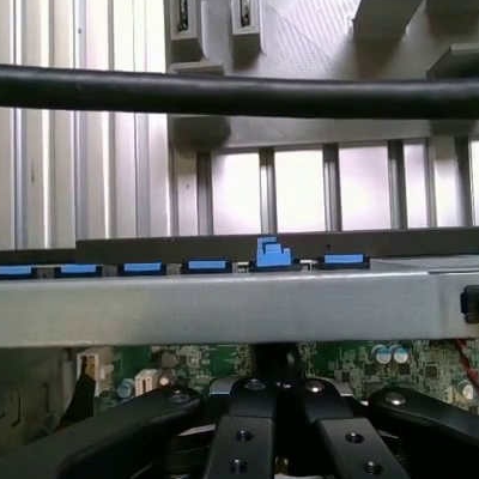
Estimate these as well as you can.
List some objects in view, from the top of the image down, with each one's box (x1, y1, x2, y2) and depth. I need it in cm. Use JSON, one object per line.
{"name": "blue plastic clip", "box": [255, 237, 292, 268], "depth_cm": 15.1}
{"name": "blue plastic clip", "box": [323, 254, 365, 265], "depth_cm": 13.9}
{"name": "blue plastic clip", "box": [188, 260, 228, 271], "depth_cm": 14.1}
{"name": "blue plastic clip", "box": [123, 262, 162, 273], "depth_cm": 14.2}
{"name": "blue plastic clip", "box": [60, 265, 97, 275], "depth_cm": 14.4}

